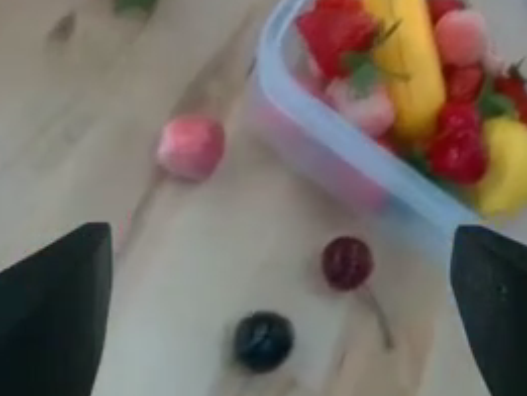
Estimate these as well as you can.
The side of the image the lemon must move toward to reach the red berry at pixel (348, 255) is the left.
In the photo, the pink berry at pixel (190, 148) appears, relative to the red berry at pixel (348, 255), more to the left.
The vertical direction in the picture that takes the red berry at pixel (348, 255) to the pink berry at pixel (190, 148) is up.
